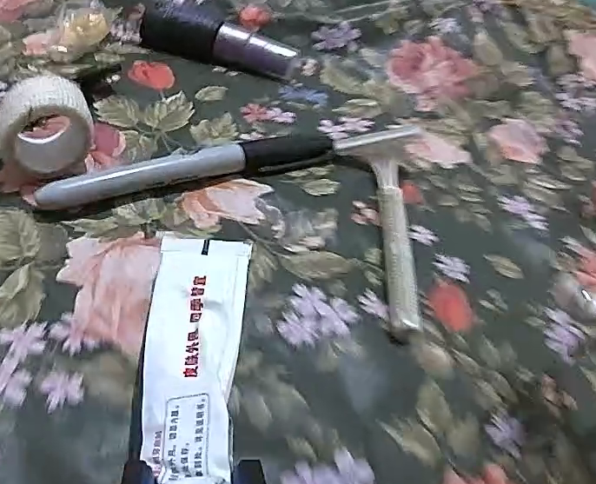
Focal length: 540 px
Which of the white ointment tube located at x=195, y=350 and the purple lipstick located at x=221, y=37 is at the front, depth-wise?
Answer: the white ointment tube
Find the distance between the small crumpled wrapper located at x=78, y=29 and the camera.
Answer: 26.5 centimeters
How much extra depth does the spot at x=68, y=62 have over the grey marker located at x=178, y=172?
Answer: 4.8 centimeters
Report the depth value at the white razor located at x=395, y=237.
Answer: 20.7 centimeters
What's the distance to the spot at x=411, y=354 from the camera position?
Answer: 18.0 centimeters
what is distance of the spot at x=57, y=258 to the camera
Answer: 16.7 centimeters
